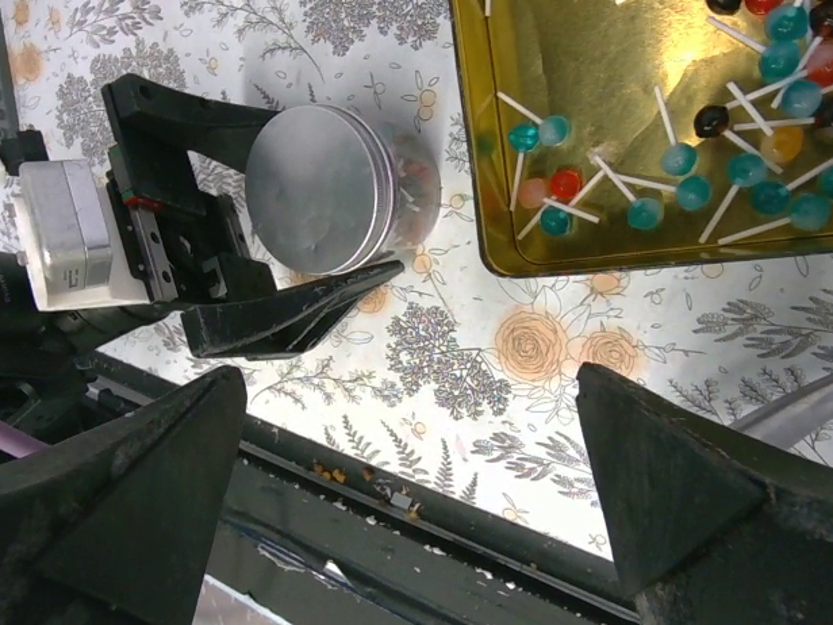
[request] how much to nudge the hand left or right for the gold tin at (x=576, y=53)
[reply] right by 7.8 centimeters
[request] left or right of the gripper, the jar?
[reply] left
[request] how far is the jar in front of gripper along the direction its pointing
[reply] about 14.3 centimeters
